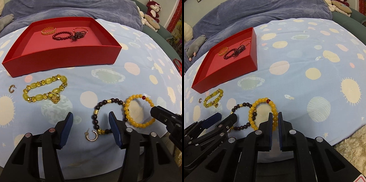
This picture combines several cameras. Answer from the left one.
The actual distance between the surface at (82, 134) and the red cardboard tray at (62, 59) is close to thirteen centimetres.
From the surface at (40, 78) to the surface at (80, 59) it is nine centimetres.
From where the picture was taken, the red cardboard tray at (62, 59) is about fourteen centimetres away.
In terms of distance to the camera, between the surface at (71, 162) and the surface at (80, 59) the larger belongs to the surface at (80, 59).
Seen from the camera, the surface at (115, 75) lies at a depth of eighteen centimetres.
From the look of it, the surface at (82, 134) is eleven centimetres from the camera.
